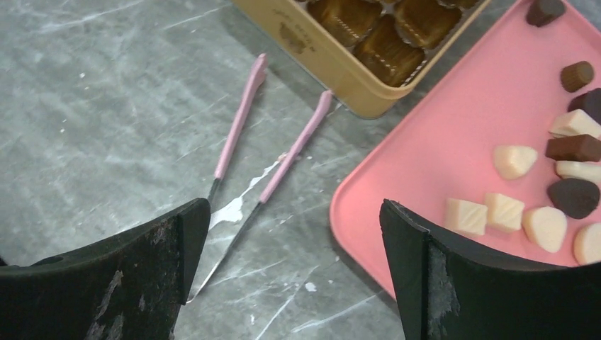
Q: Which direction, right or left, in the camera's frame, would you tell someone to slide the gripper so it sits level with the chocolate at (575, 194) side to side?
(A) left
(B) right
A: B
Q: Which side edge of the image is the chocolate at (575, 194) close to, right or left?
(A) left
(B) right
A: B
